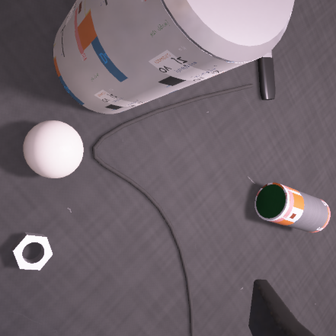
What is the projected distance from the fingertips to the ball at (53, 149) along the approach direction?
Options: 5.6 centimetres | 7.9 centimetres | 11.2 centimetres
7.9 centimetres

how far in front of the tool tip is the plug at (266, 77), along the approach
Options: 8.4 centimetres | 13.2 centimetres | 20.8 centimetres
20.8 centimetres

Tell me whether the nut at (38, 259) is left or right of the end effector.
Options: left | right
left

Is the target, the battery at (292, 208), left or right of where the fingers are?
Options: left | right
right

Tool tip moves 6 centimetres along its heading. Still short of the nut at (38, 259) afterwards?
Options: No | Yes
Yes

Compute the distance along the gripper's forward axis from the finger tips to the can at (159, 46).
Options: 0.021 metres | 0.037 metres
0.037 metres

